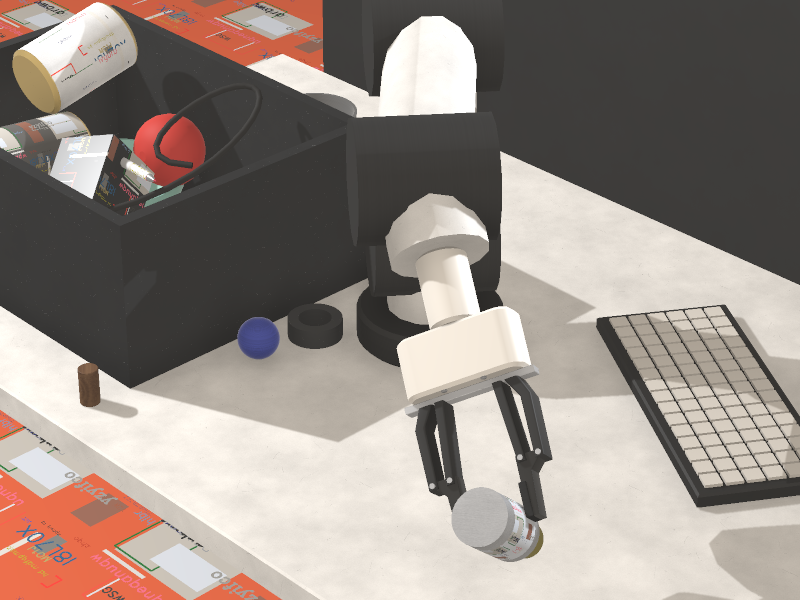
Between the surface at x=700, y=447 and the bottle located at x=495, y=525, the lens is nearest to the bottle located at x=495, y=525.
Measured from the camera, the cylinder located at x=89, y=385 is 2.00 metres away.
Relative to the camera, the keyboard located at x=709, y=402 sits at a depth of 2.00 metres.
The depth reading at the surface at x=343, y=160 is 2.13 metres.
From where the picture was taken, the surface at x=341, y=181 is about 2.14 metres away.
